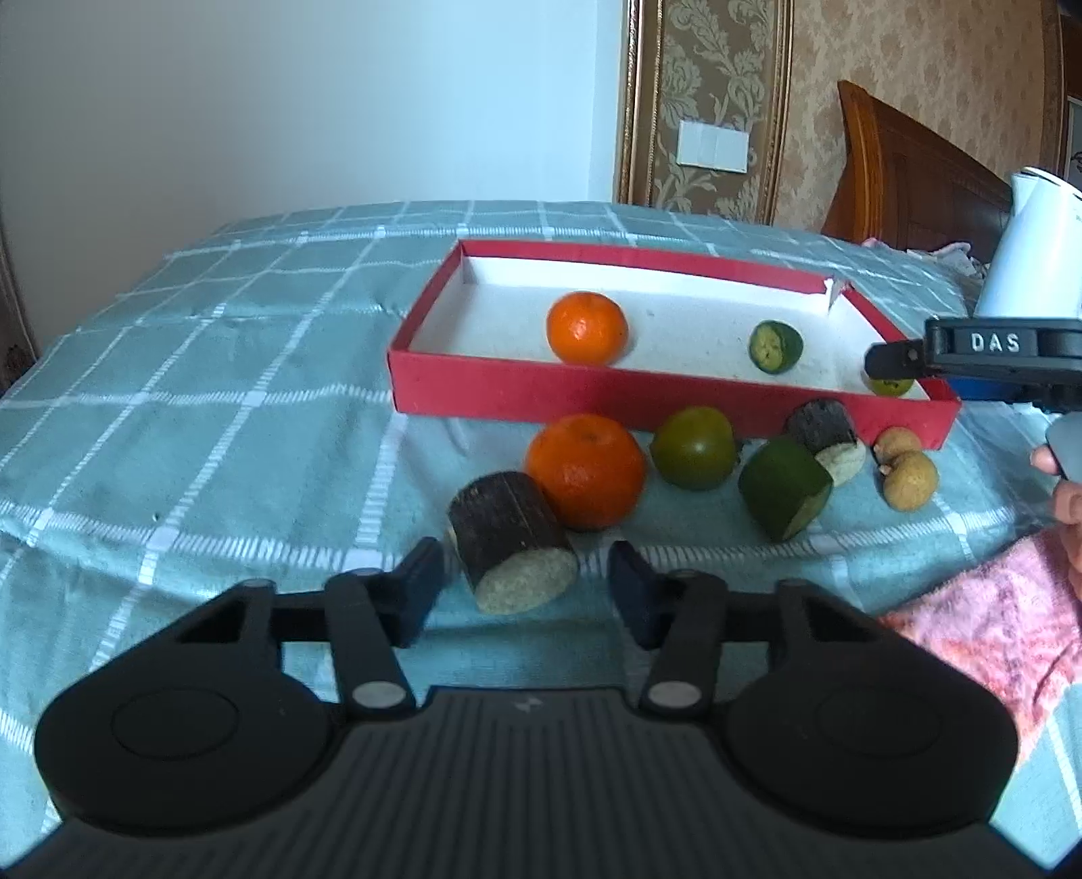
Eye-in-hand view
What are the camera-frame x, y, z coordinates of the dark cut cylinder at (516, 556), in cm? The axes are x right, y down, z forward.
(-0.3, 3.5, 13.5)
